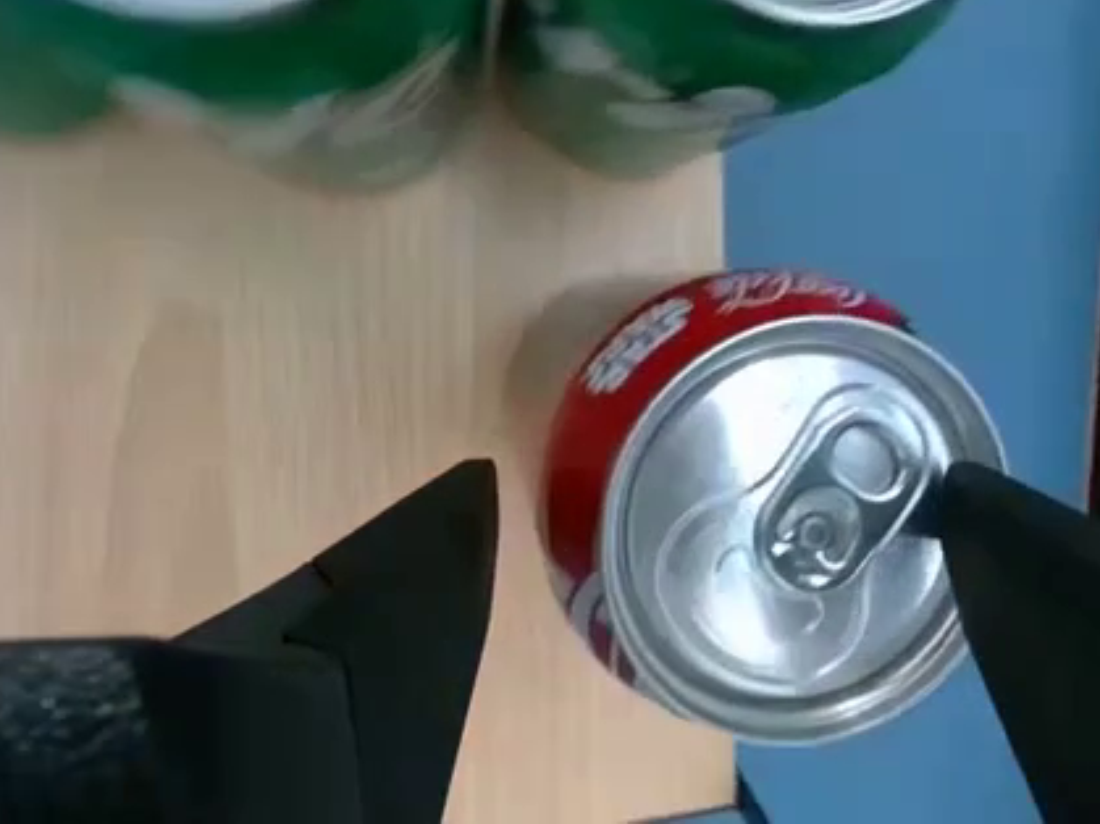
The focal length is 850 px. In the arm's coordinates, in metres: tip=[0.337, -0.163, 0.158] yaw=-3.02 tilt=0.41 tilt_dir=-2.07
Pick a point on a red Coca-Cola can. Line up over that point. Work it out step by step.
Red Coca-Cola can: at (767, 510)
Going straight down, the gripper lands at: (742, 500)
Error right in the picture ≈ 0.003 m
Error up in the picture ≈ -0.001 m
Picture right, in the arm's axes = (cos(yaw), sin(yaw)) = (cos(-3.02), sin(-3.02)) = (-0.993, -0.121)
Picture up, in the arm's axes = (-sin(yaw), cos(yaw)) = (0.121, -0.993)
Move = error right × picture right + error up × picture up = 0.003 × (-0.993, -0.121) + (-0.001) × (0.121, -0.993) = (-0.003, 0.001) m
New position = tip + move = (0.337, -0.163) + (-0.003, 0.001) = (0.334, -0.162) m
Distance to move = √((-0.003)² + 0.001²) = 0.003 m
Lined up before moving (within 0.02 m)? 0.003 < 0.02, so yes
